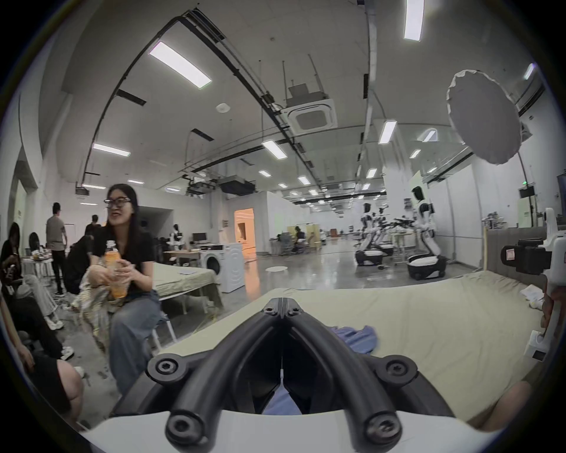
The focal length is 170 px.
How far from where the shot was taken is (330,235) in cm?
851.3

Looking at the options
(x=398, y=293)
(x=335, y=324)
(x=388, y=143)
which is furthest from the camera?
(x=388, y=143)

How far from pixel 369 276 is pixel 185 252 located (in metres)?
3.71

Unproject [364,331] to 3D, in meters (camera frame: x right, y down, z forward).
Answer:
(0.350, 0.446, 0.574)

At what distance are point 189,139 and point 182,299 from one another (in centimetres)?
690.0

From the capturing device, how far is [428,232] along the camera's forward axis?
2116 mm

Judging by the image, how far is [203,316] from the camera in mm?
1714

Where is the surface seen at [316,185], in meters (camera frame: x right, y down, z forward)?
(1.862, -2.297, 9.007)

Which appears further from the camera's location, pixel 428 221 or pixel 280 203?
pixel 280 203

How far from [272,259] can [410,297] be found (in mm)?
5966

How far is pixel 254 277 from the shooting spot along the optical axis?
3.93m

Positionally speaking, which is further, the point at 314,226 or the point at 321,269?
the point at 314,226

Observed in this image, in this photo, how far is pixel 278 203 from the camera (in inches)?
346.44

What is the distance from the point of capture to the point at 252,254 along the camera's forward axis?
8.46 m

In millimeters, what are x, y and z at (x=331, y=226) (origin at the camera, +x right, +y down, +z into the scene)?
(2562, -18, 8602)

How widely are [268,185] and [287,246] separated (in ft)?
13.36

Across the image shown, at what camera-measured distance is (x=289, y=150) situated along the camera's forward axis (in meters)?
7.46

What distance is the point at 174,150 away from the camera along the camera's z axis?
645.1 cm

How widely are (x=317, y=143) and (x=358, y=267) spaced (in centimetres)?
607.1

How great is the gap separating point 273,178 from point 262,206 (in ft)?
7.71

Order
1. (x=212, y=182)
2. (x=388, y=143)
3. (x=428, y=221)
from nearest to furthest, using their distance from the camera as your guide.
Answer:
(x=428, y=221) < (x=388, y=143) < (x=212, y=182)

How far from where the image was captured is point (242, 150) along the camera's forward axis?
726.7 cm

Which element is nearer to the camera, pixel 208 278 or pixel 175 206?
pixel 208 278
